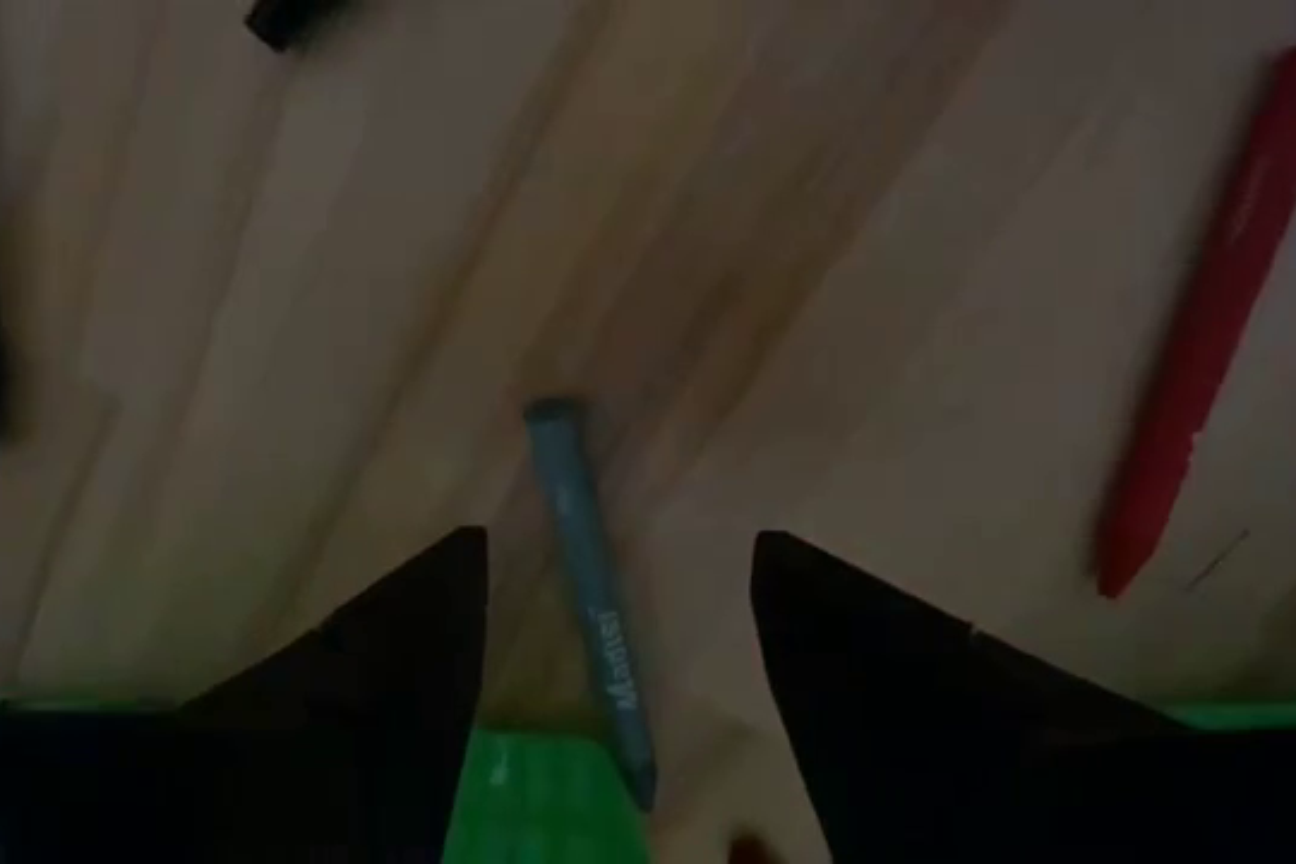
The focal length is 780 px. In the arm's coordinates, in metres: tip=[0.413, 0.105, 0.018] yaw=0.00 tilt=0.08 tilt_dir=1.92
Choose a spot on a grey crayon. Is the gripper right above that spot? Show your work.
Grey crayon: at (589, 594)
Where the gripper would land: (627, 506)
Error right in the image: about -0.007 m
Error up in the image: about -0.016 m
Image right, in the arm's axes = (cos(yaw), sin(yaw)) = (cos(0.00), sin(0.00)) = (1.000, 0.000)
Image up, in the arm's axes = (-sin(yaw), cos(yaw)) = (0.000, 1.000)
Move = error right * image right + error up * image up = -0.007 * (1.000, 0.000) + (-0.016) * (0.000, 1.000) = (-0.007, -0.016) m
Target = tip + move = (0.413, 0.105) + (-0.007, -0.016) = (0.406, 0.089) m
Length of the move = sqrt((-0.007)^2 + (-0.016)^2) = 0.017 m
Lined up (within 0.02 m)? 0.017 < 0.02, so yes
